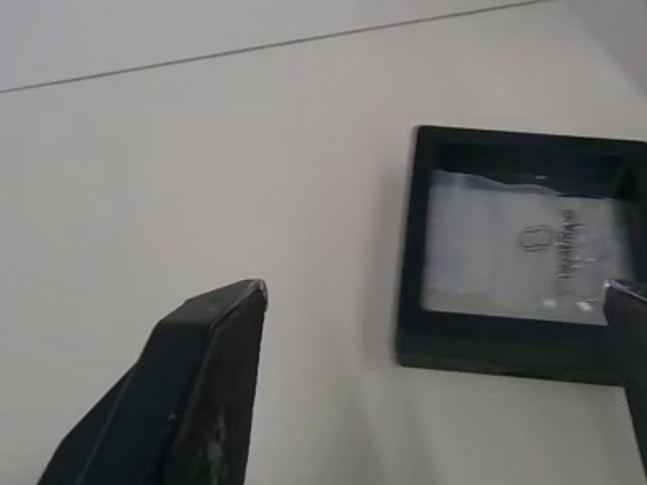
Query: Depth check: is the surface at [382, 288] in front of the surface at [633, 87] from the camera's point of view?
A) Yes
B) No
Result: A
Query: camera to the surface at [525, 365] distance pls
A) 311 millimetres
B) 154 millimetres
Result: B
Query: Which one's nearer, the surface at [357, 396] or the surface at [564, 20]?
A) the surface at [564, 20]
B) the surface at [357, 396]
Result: B
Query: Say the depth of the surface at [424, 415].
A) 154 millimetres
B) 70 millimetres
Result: A
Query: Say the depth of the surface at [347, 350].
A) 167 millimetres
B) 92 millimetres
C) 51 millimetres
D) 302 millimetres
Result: A
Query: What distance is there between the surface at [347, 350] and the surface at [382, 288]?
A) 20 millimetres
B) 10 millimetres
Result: A
